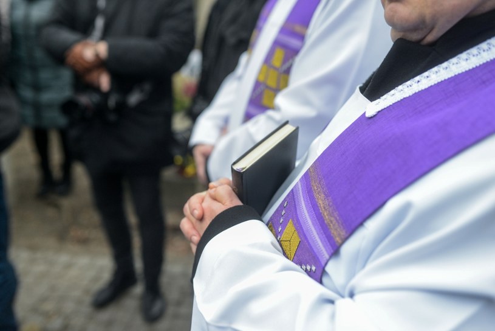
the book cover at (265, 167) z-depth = 1.39m
